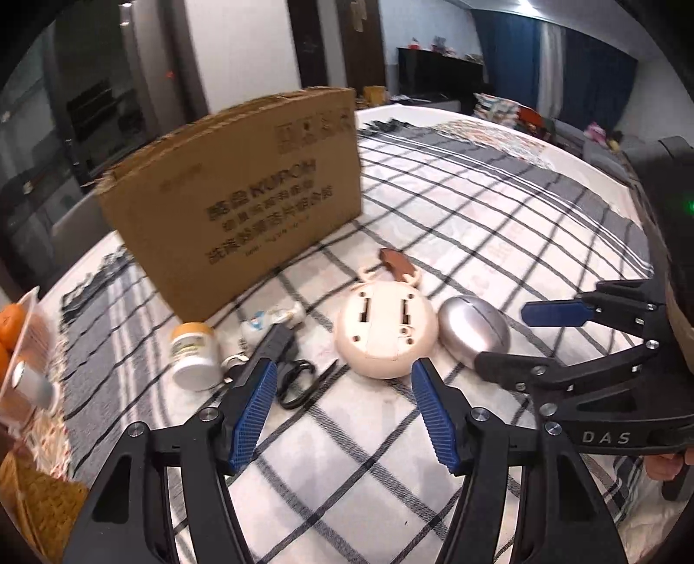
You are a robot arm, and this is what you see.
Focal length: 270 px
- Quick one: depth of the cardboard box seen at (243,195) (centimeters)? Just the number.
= 18.6
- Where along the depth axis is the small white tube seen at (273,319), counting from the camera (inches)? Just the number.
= 7.5
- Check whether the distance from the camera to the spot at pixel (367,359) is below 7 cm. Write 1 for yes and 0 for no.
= 0
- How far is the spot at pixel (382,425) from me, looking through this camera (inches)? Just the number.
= 6.1
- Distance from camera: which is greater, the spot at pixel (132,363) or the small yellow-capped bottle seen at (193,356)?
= spot at pixel (132,363)
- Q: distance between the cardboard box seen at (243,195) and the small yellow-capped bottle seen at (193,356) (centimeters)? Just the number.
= 12.5
